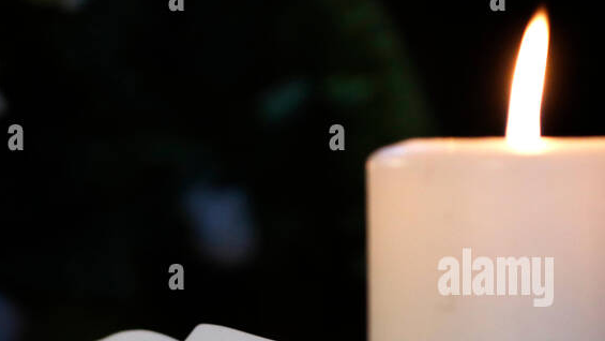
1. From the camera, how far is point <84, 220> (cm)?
~94.1cm.
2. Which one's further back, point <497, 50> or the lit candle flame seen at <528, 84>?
Point <497, 50>.
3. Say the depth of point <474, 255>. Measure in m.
~0.563m.
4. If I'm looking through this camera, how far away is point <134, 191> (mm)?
~959mm.
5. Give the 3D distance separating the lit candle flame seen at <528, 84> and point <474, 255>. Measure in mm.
~60mm.
